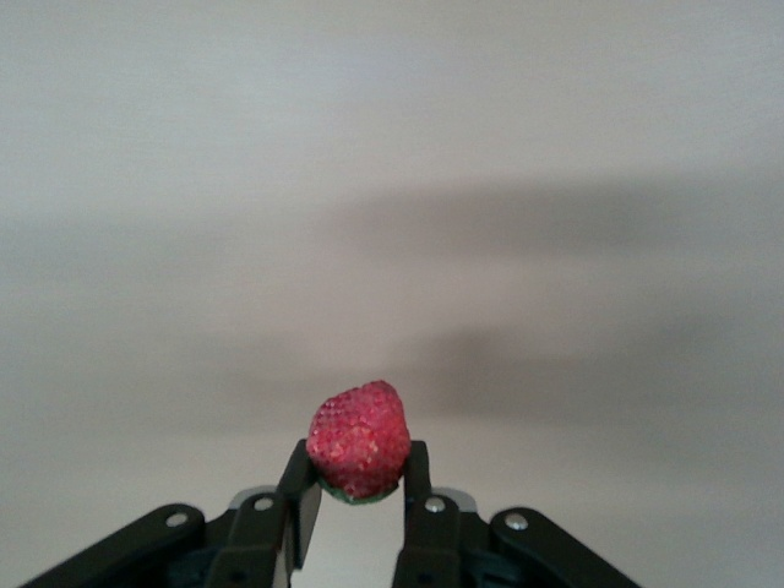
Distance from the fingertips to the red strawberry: 3 cm.
